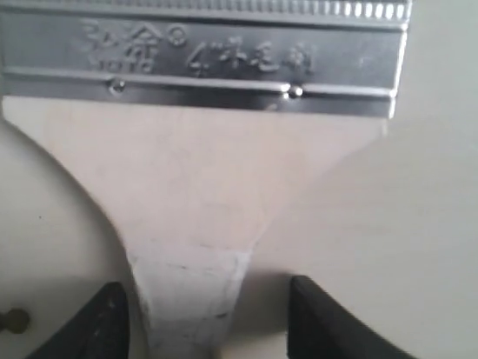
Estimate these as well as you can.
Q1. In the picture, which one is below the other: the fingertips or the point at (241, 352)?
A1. The point at (241, 352).

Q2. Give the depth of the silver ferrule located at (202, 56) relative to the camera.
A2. 9.8cm.

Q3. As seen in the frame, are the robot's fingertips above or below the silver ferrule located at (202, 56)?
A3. Below.

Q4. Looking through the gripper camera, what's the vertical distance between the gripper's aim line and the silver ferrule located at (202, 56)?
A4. 6.8cm up.

